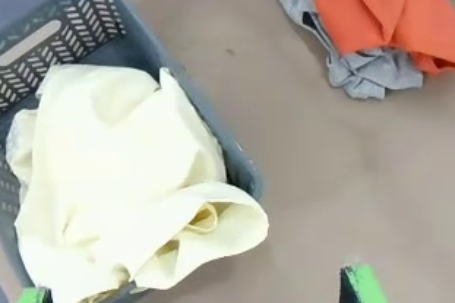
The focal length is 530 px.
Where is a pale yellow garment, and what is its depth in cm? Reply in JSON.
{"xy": [126, 195], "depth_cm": 46.7}
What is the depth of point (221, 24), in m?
0.634
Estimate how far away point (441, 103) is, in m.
0.552
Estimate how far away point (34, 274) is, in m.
0.442
